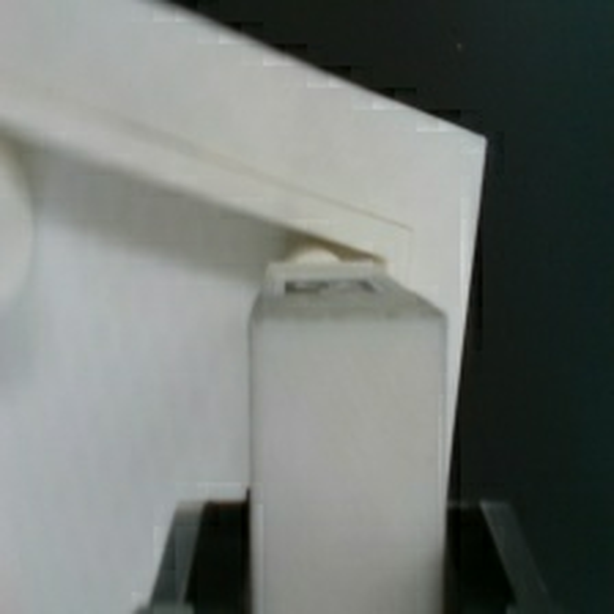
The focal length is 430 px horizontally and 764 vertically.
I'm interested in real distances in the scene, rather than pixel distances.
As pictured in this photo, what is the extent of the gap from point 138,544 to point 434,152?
13.1 centimetres

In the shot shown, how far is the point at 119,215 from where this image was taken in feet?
0.50

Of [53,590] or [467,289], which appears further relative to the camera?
[53,590]

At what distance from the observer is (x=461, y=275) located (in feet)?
0.45

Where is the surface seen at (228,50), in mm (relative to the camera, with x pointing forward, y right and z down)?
(126, -24, -41)

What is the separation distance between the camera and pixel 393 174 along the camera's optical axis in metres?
0.13

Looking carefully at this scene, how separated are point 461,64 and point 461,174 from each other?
40mm

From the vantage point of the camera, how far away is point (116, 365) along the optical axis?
0.16 m

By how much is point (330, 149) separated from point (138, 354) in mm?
81

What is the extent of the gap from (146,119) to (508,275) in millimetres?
134

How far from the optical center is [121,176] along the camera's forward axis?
0.15 m

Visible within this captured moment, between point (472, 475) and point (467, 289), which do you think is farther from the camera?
point (472, 475)

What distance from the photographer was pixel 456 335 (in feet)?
0.45

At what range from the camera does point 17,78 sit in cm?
12.2

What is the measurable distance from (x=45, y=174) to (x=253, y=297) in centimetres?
7.4

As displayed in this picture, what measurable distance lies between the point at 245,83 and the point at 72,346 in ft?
0.27

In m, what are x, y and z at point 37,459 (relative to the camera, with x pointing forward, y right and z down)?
(0.156, -0.098, 0.032)

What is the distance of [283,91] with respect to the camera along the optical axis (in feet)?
0.42

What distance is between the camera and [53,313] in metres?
0.15

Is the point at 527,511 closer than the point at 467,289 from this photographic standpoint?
No

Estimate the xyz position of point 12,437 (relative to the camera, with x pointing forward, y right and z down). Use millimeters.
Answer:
(154, -106, 27)
